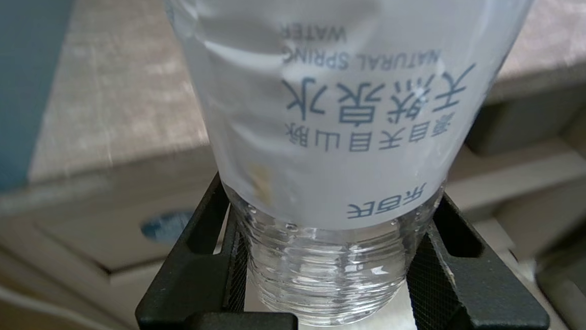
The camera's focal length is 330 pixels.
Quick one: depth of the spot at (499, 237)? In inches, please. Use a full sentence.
Looking through the camera, the spot at (499, 237) is about 44.4 inches away.
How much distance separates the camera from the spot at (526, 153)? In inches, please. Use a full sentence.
From where the picture was taken, the spot at (526, 153) is about 33.2 inches away.
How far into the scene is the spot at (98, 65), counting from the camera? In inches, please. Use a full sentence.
The photo places the spot at (98, 65) at a depth of 16.3 inches.
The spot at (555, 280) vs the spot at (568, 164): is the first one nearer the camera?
no
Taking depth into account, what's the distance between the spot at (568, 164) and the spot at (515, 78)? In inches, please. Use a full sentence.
Going straight from the spot at (568, 164) to the spot at (515, 78) covers 24.6 inches.
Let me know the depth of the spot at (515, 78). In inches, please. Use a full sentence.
The camera sees the spot at (515, 78) at a depth of 15.0 inches.
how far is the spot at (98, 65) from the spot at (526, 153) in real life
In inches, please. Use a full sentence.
Measured in 3D, the distance from the spot at (526, 153) to the spot at (98, 65) is 37.2 inches.
